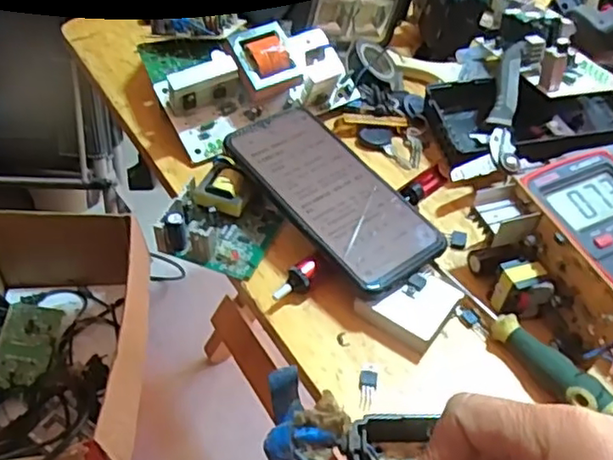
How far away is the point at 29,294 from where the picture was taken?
3.400ft

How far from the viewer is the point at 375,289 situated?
15.34 inches

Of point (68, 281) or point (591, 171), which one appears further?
point (68, 281)

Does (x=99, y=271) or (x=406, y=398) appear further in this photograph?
(x=99, y=271)

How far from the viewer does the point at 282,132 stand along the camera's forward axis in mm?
461

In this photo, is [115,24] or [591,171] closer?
[591,171]

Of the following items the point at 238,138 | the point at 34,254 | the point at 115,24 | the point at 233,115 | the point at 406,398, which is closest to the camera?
the point at 406,398

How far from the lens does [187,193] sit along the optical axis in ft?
1.44

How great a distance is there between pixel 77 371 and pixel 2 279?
9.69 inches

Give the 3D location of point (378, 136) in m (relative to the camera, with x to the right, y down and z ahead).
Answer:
(0.061, -0.079, 0.523)

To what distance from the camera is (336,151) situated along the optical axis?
1.502 feet

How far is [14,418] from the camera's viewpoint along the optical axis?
2.832ft

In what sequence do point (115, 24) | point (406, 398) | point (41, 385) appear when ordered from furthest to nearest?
point (41, 385) → point (115, 24) → point (406, 398)

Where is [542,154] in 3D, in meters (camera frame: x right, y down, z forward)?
(0.198, -0.063, 0.520)

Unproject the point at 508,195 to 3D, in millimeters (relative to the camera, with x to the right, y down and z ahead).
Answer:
(134, -23, 410)

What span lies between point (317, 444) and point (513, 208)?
20.2 centimetres

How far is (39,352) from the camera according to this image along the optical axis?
3.029ft

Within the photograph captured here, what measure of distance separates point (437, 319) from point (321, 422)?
11.4cm

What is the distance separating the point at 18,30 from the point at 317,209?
0.73 m

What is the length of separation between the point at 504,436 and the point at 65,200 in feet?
3.64

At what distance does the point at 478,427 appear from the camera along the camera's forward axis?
0.783 feet

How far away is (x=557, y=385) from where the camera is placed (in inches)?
14.12

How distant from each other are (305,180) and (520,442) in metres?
0.25
